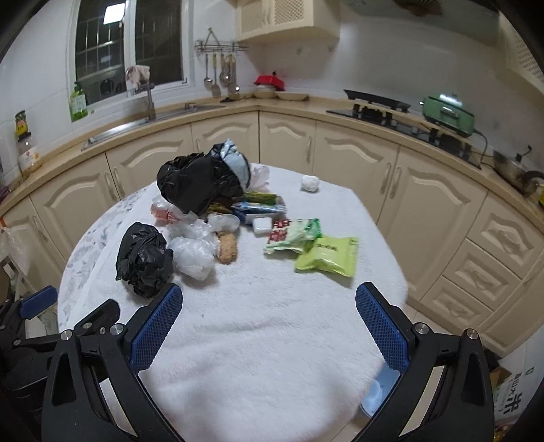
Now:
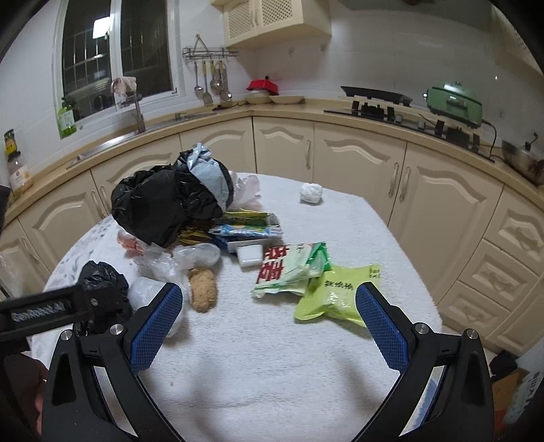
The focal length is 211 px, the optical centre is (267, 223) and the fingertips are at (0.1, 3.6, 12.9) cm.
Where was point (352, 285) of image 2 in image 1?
[336, 248]
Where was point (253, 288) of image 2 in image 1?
[265, 247]
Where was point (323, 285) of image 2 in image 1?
[315, 246]
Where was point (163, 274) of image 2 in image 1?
[195, 236]
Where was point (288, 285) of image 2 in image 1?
[290, 244]
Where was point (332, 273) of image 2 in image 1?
[323, 239]
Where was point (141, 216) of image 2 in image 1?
[184, 190]
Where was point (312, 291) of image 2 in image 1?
[307, 251]
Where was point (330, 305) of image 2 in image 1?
[320, 260]
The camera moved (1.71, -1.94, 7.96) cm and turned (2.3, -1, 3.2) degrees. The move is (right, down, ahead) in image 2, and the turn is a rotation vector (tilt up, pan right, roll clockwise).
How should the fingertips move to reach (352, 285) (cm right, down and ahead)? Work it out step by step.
Same point in image 1: (336, 248)
Lens distortion: too large to triangulate
Estimated depth ~ 17.4 cm
Right of the camera ~ 7.7 cm
Down from the camera ~ 5.6 cm
Offset = (right, down, depth) - fingertips = (7.7, 5.6, 17.4) - (0.1, 3.6, 12.9) = (7.6, 2.0, 4.5) cm
Is that point where the fingertips would close? no
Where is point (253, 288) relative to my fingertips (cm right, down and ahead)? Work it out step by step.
Same point in image 1: (265, 247)
Lens distortion: too large to triangulate
Estimated depth ~ 19.3 cm
Right of the camera ~ -1.3 cm
Down from the camera ~ 6.1 cm
Offset = (right, down, depth) - fingertips = (-1.3, 6.1, 19.3) - (0.1, 3.6, 12.9) = (-1.4, 2.5, 6.4) cm
Is that point where the fingertips would close? no
